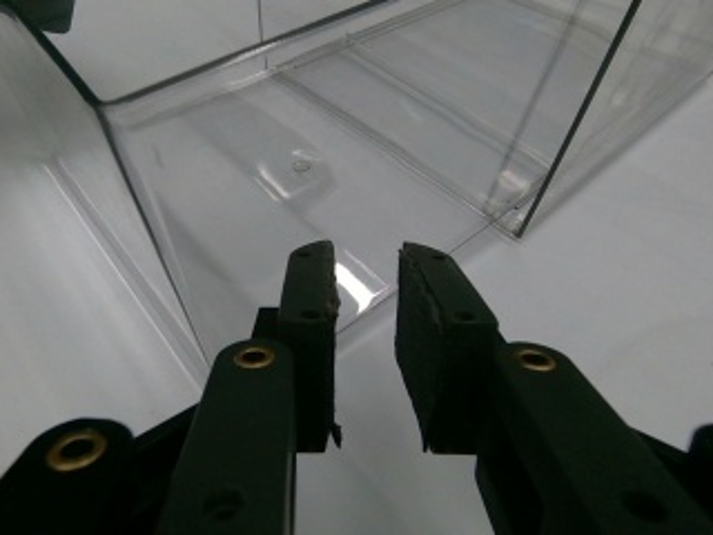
Along the viewing direction, how far away is pixel (511,177)? Tell me briefly.
Maybe 21.3 cm.
Along the viewing direction, how far away is pixel (426,117)? Tell me briefly.
Maybe 23.5 cm.
Along the viewing direction, how far away is pixel (206,364)? Tell me briefly.
Maybe 14.5 cm.
Along the viewing direction, how far away is pixel (141,353)? Tell me briefly.
Maybe 14.5 cm.
Along the viewing direction, how far away is pixel (326,41)? Tell me briefly.
Maybe 27.3 cm.
Along the viewing direction, how far away is pixel (79,288)? Tell me briefly.
Maybe 15.7 cm.
Work out how far pixel (473,302) is from the camera's viewpoint. Tell me briefly.
Its depth is about 7.8 cm.
So how far is pixel (326,41) from pixel (473,302)? Tell me briefly.
The distance is about 23.9 cm.
